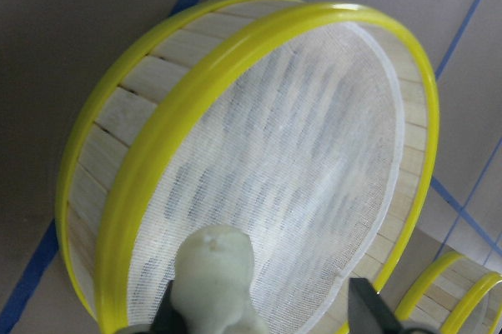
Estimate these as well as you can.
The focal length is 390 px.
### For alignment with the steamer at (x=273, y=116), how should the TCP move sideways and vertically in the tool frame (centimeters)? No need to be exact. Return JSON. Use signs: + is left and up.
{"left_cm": -1, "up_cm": 8}

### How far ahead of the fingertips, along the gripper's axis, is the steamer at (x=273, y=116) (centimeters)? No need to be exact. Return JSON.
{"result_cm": 5}

